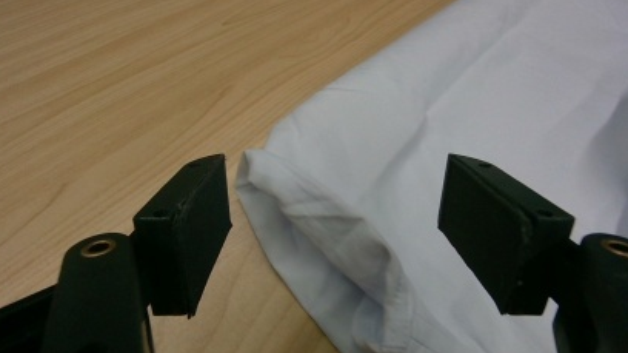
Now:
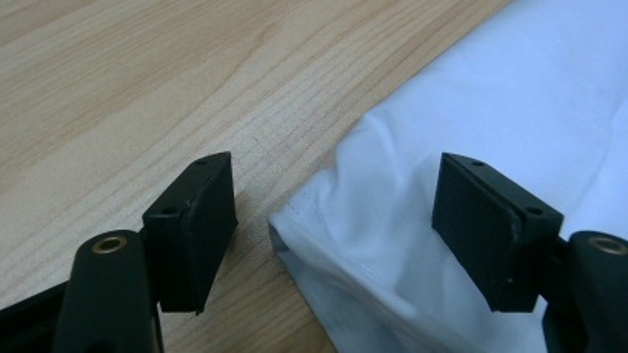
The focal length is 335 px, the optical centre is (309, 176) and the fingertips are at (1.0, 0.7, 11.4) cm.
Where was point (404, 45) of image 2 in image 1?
[308, 93]
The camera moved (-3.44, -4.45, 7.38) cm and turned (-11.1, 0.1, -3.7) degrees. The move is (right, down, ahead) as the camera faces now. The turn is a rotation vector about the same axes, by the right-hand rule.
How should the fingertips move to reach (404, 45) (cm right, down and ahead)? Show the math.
In image 1: (308, 93)
Lens distortion: small
Without the rotation = (308, 93) rotated by (11.1, -0.1, 3.7) degrees = (315, 20)
Shift in x = 315 - 404 = -89 px
Pixels from centre = 315 - 309 = 6 px
Depth = (focal length * move right - pixels from centre * move ahead) / shift = (335 * (-3.44) - 6 * 7.38) / (-89) = (-1152.4 - 44.28) / (-89) = -1196.68 / (-89) = 13.4 cm
Right of the camera = (x - centre x) * depth / focal length = (404 - 309) * 13.4 / 335 = 3.8 cm
Down from the camera = (y - centre y) * depth / focal length = (45 - 176) * 13.4 / 335 = -5.2 cm
Offset = (right, down, depth) - fingertips = (3.8, -5.2, 13.4) - (1.0, 0.7, 11.4) = (2.8, -5.9, 2.0) cm
Between the fingers? no
